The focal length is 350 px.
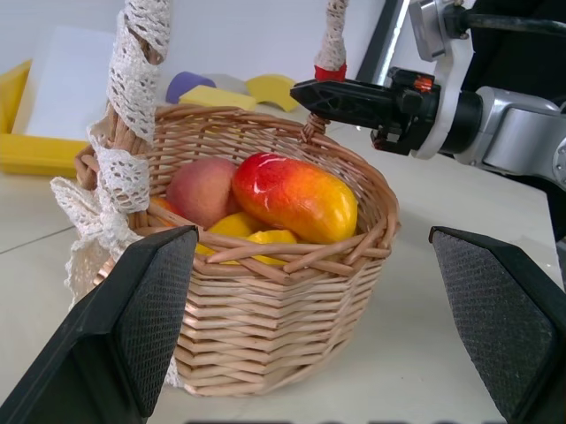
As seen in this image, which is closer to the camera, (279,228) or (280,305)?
(280,305)

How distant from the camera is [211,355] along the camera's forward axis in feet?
0.569

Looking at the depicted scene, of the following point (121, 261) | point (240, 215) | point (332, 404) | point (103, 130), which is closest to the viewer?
point (121, 261)

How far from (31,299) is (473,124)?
0.322m

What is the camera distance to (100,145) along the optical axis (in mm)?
130

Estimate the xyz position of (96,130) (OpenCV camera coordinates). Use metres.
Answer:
(-0.071, -0.032, 0.131)

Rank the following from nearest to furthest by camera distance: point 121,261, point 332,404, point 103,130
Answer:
point 121,261, point 103,130, point 332,404

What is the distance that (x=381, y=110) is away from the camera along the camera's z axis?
251mm

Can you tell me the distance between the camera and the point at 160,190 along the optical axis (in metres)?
0.291

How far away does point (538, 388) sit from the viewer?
0.200ft

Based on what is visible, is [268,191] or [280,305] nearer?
[280,305]

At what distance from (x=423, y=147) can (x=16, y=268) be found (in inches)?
11.94

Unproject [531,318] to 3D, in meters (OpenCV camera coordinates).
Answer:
(0.045, 0.019, 0.062)

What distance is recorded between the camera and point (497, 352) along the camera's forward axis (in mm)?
73

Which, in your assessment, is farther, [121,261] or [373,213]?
[373,213]

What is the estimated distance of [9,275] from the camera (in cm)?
23.4

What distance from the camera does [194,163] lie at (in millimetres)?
287

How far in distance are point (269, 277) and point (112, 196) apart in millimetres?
71

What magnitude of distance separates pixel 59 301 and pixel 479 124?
31.2cm

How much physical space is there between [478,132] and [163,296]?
0.253m

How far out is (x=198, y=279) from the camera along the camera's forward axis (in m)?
0.146

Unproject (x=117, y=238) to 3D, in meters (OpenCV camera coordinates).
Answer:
(-0.066, 0.010, 0.137)

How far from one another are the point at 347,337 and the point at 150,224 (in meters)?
0.146
